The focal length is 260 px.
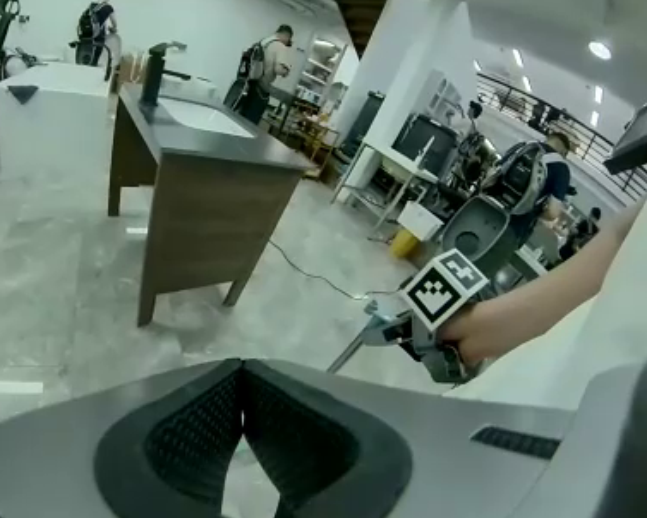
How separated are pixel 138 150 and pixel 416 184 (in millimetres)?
2500

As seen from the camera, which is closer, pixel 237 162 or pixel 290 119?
pixel 237 162

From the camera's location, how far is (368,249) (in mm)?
2412

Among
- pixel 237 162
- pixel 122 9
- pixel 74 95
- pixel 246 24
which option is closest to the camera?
pixel 237 162

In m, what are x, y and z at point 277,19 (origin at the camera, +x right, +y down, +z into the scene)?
(-0.549, -4.565, 3.802)

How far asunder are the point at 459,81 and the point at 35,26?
22.893 feet

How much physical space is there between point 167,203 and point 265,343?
0.775 meters

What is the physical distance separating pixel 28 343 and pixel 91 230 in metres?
0.677

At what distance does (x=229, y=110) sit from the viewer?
3.162ft

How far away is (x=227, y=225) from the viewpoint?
0.747m

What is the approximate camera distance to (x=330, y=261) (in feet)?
6.297

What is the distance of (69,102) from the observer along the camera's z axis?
2.777 ft

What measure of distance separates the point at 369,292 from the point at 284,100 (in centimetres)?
270.7

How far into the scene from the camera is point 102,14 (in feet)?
5.702

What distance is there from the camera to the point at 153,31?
2.683 metres

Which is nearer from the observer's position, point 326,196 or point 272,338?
point 272,338

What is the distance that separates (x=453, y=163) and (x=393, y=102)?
1.009 metres

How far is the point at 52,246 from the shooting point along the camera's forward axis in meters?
0.752

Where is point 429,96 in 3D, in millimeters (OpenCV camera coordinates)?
(1798, -2435, 3724)

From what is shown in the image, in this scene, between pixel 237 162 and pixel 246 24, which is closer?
pixel 237 162

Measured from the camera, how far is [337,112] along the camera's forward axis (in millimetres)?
2965

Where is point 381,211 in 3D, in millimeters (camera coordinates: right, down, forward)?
(602, -470, 2711)

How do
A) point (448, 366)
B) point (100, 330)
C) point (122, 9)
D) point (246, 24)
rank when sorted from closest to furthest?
point (448, 366) → point (100, 330) → point (122, 9) → point (246, 24)
